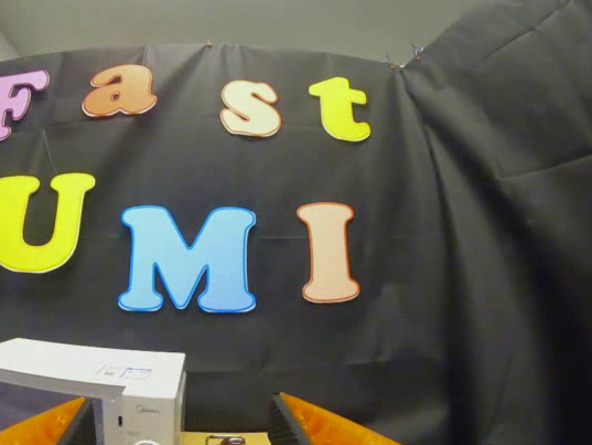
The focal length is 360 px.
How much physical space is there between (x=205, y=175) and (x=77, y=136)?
0.413 metres

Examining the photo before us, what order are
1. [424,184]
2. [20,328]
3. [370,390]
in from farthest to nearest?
1. [424,184]
2. [370,390]
3. [20,328]

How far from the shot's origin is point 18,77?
2.865 feet

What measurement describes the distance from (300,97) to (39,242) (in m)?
0.962

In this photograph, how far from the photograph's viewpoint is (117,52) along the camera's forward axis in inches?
40.55

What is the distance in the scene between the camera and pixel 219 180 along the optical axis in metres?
0.956

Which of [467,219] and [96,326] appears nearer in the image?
[96,326]

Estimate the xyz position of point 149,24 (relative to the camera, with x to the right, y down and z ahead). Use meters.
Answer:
(-0.882, -1.629, 2.011)

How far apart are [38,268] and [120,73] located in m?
0.775

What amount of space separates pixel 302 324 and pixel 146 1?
236.2cm

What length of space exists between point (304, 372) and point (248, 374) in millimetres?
149

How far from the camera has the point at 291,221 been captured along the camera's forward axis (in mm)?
978

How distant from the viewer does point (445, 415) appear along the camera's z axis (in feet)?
2.658

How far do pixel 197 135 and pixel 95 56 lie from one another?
559mm

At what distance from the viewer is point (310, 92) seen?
1168 millimetres

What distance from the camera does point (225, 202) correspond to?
0.939 metres

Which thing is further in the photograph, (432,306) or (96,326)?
(432,306)

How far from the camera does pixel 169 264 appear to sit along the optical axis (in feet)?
2.749

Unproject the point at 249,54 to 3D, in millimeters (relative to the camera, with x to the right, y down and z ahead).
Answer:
(-121, -702, 1179)

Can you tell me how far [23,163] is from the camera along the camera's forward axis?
0.793m

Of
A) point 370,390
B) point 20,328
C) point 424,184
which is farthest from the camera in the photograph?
point 424,184

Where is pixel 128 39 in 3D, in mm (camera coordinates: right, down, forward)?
(-1085, -1584, 2093)
